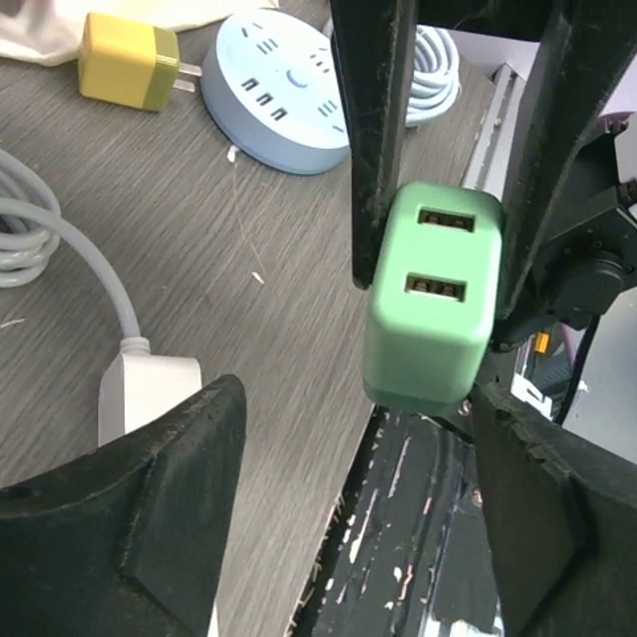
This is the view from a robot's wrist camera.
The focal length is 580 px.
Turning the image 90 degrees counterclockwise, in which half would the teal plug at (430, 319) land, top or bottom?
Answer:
top
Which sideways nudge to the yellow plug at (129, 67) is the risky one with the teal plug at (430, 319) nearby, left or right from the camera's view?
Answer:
right
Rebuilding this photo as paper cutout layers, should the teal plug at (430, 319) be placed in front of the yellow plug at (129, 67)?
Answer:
yes
